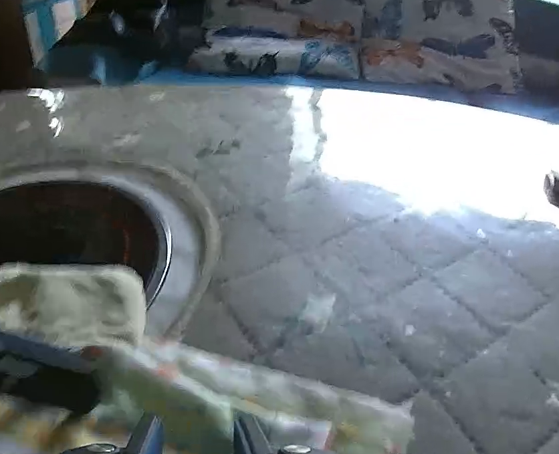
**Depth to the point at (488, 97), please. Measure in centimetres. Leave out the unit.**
153.3

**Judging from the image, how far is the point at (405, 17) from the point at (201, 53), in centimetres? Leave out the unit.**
73.0

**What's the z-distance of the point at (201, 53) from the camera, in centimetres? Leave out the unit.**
166.8

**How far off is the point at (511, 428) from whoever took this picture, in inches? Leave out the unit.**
7.1

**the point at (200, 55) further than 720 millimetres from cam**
Yes.

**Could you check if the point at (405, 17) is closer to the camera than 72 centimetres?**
No.

